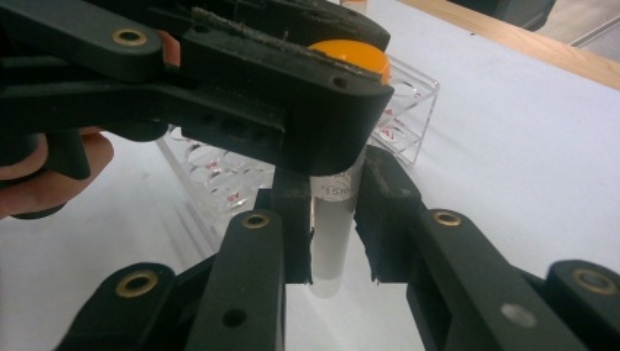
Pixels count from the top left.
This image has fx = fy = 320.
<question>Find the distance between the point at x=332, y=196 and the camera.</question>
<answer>around 101 mm</answer>
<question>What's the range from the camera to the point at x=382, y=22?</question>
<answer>around 401 mm</answer>
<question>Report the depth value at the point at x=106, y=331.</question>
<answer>around 54 mm</answer>
